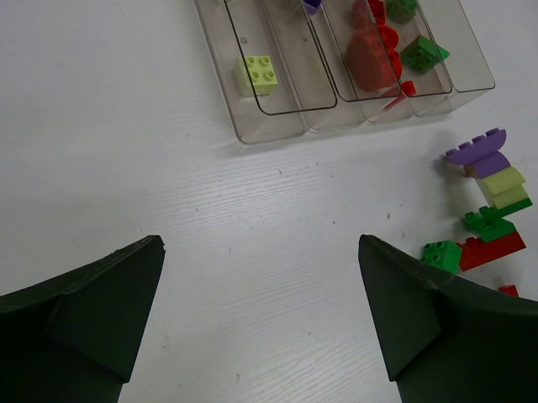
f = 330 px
fingertips → the green lego located at 262,75 (cm) = 21.8
the small red lego located at 479,252 L/R of the fingertips = right
gripper tip distance to the green brick located at 443,255 (cm) = 26.4
remaining gripper advance to the small red lego located at 479,252 (cm) = 9.6
